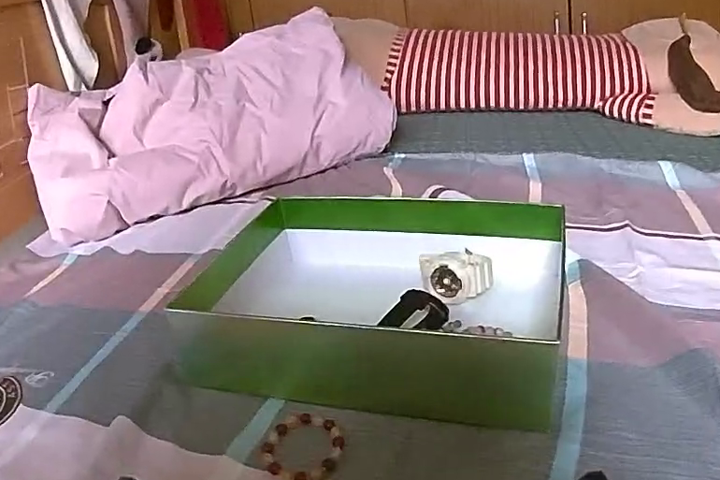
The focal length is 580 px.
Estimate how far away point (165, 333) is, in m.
0.502
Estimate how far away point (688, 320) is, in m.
0.427
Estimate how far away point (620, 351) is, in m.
0.406
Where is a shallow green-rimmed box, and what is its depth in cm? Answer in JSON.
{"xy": [329, 260], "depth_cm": 56.3}
